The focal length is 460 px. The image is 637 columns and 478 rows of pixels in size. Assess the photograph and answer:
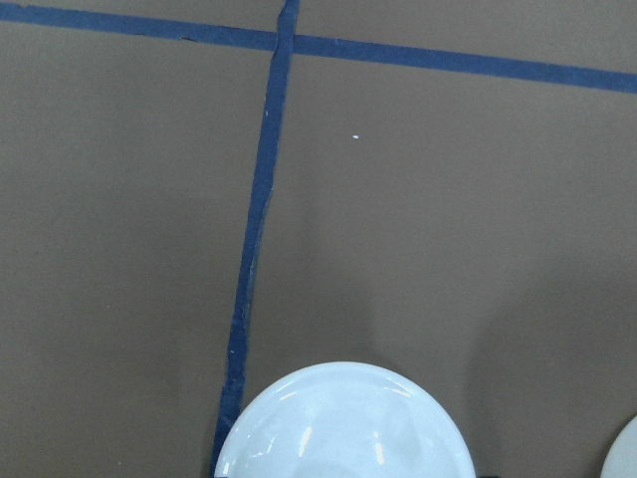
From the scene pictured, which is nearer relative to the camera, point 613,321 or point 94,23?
point 613,321

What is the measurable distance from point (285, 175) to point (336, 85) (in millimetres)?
51

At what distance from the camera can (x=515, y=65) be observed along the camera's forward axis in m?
0.222

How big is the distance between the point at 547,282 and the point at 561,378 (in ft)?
0.141

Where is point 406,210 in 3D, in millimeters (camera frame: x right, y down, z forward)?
(41, -14, 215)

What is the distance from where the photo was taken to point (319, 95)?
8.73 inches

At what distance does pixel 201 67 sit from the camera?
0.225m

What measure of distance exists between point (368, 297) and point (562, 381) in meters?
0.093

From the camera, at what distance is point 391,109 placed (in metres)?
0.220

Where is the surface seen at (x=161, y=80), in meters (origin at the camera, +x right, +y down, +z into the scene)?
(-0.076, -0.078, 0.225)

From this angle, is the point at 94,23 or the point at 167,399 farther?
the point at 94,23

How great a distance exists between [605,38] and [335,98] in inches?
5.28

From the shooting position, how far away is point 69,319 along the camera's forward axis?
0.212m

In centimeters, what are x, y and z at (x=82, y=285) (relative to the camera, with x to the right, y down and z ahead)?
(-11.0, 2.0, 21.4)

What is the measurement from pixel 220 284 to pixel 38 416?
0.100 meters

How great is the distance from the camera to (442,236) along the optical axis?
21.3cm

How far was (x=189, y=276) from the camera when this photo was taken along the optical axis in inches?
8.40

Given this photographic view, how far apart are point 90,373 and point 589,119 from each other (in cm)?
25.9

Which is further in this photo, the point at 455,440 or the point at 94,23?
the point at 94,23

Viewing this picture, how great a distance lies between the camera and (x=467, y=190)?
215 mm

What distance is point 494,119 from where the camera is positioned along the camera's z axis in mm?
219
